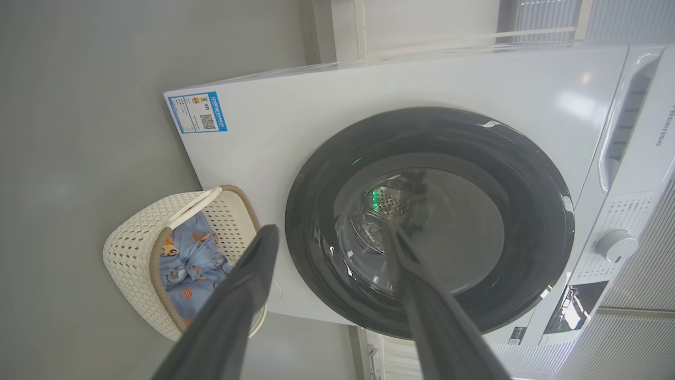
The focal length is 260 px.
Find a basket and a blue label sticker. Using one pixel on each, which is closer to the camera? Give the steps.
Basket: at (134, 243), depth ≈ 35.1 cm
Blue label sticker: at (195, 108), depth ≈ 44.6 cm
Comparison: 35.1 < 44.6
Answer: basket
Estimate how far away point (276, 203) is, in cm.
50.4
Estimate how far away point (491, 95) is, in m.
0.337
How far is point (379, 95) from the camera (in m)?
0.365
